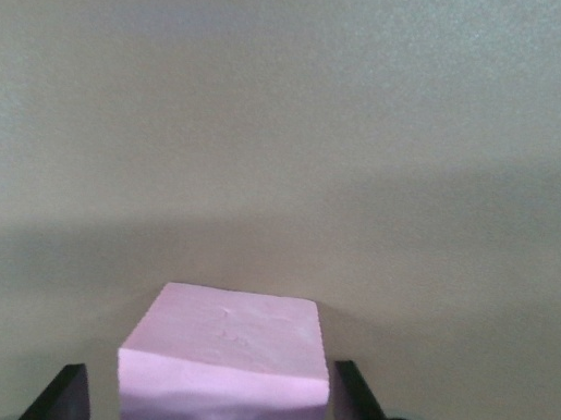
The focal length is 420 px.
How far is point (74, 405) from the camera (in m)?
0.136
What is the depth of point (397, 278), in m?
0.167
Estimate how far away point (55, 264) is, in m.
0.185
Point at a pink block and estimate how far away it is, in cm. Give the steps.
Location: (223, 384)
Endpoints: (118, 378), (327, 382)
Size in the image = sqrt((327 - 118)^2 + (382 - 378)^2) = 209 px
True size: about 6.1 cm
Depth = focal length * true size / size in the image = 420 * 6.1 / 209 = 12.3 cm
